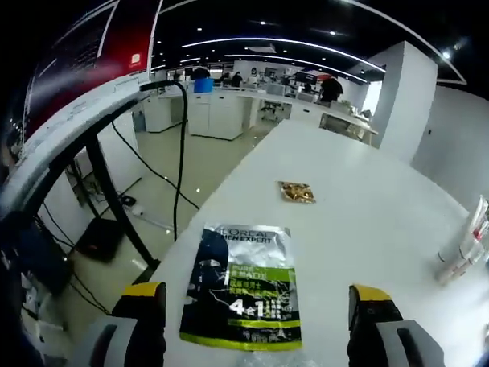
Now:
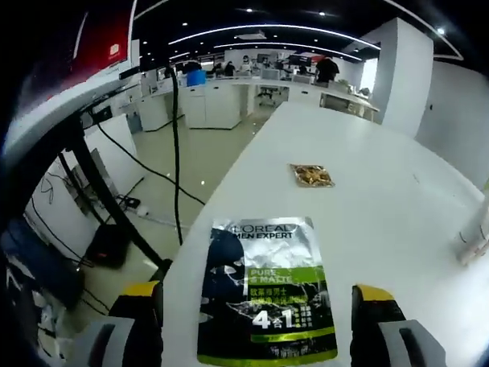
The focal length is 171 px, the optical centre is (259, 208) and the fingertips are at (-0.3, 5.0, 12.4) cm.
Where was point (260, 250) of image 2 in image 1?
[242, 250]
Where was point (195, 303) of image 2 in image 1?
[183, 287]
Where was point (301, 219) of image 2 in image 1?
[280, 228]
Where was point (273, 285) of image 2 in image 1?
[250, 279]
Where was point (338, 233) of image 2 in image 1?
[312, 243]
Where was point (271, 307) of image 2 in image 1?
[246, 297]
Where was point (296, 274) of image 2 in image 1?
[271, 273]
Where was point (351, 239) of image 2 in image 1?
[324, 249]
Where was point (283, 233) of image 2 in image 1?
[263, 239]
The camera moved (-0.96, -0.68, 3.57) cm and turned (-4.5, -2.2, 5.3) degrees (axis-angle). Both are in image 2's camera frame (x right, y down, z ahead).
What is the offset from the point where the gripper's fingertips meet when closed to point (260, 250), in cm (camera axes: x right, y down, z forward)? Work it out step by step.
Same point in image 1: (242, 250)
Lens distortion: small
Corrected for the turn = (242, 250) rotated by (4.5, 2.2, -5.3) degrees = (252, 237)
Shift in y = 237 - 250 = -13 px
Pixels from centre = 237 - 208 = 29 px
Depth = (focal length * move down - pixels from centre * move ahead) / shift = (171 * (-0.68) - 29 * 3.57) / (-13) = (-116.28 - 103.53) / (-13) = -219.81 / (-13) = 16.9 cm
Right of the camera = (x - centre x) * depth / focal length = (260 - 259) * 16.9 / 171 = 0.1 cm
Down from the camera = (y - centre y) * depth / focal length = (250 - 208) * 16.9 / 171 = 4.2 cm
Offset = (right, down, depth) - fingertips = (0.1, 4.2, 16.9) - (-0.3, 5.0, 12.4) = (0.4, -0.8, 4.5) cm
If I closed now, would that point be between the fingertips? no
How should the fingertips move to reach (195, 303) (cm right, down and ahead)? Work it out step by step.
Same point in image 1: (183, 287)
Lens distortion: large, but it has little effect on this depth
Corrected for the turn = (183, 287) rotated by (4.5, 2.2, -5.3) degrees = (200, 276)
Shift in y = 276 - 303 = -27 px
Pixels from centre = 276 - 208 = 68 px
Depth = (focal length * move down - pixels from centre * move ahead) / shift = (171 * (-0.68) - 68 * 3.57) / (-27) = (-116.28 - 242.76) / (-27) = -359.04 / (-27) = 13.3 cm
Right of the camera ~ -6.0 cm
Down from the camera ~ 8.7 cm
Offset = (right, down, depth) - fingertips = (-6.0, 8.7, 13.3) - (-0.3, 5.0, 12.4) = (-5.7, 3.7, 0.9) cm
If I closed now, would that point be between the fingertips? no
